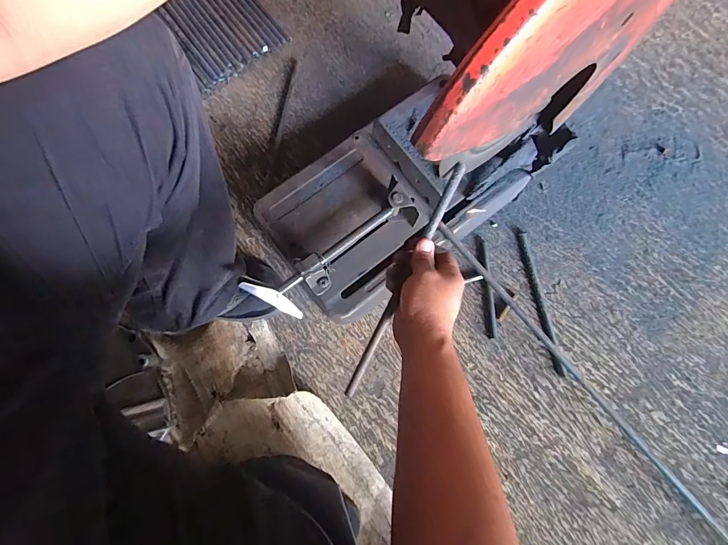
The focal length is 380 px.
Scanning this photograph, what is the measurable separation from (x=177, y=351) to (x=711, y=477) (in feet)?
2.935

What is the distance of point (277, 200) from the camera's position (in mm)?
651

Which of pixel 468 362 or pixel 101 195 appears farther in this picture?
pixel 468 362

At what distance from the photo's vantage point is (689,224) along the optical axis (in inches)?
28.29

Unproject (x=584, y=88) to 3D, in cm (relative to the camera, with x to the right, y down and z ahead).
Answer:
(24.3, -20.3, 42.2)

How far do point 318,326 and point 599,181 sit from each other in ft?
1.977

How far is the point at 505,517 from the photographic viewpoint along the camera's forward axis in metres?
0.251

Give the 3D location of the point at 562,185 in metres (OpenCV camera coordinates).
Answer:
(0.379, -0.167, 0.732)

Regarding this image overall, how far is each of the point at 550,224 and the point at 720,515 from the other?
53.3cm

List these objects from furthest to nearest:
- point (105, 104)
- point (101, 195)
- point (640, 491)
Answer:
1. point (640, 491)
2. point (101, 195)
3. point (105, 104)

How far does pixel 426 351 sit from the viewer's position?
35.5 centimetres

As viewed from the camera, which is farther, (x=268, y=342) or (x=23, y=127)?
(x=268, y=342)

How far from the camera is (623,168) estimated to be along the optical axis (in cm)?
74.0

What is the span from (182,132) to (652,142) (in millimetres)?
849

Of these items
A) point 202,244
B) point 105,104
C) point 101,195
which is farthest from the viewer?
point 202,244

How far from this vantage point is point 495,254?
69.7 centimetres

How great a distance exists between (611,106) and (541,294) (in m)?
0.426

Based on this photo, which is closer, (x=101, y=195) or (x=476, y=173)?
(x=101, y=195)

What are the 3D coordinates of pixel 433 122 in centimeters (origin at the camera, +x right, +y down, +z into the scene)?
(5.0, -10.8, 27.6)

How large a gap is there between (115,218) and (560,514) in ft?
2.424

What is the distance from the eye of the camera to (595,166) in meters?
0.741

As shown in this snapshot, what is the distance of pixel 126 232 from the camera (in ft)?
1.152

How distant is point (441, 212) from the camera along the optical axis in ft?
1.412
